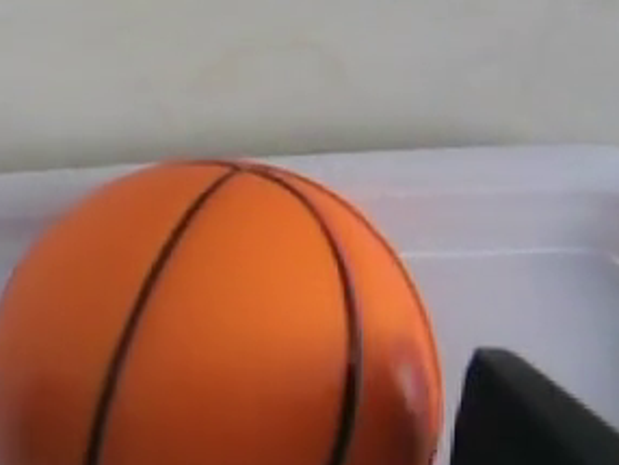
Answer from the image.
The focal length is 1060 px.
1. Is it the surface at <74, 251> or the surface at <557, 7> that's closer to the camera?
The surface at <74, 251>
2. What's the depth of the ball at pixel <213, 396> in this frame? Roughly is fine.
113 millimetres
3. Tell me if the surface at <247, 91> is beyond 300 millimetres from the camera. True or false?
False
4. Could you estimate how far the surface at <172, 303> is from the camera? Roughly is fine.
115 millimetres
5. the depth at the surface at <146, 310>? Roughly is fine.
115 millimetres
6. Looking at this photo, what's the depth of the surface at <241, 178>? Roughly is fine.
125 millimetres
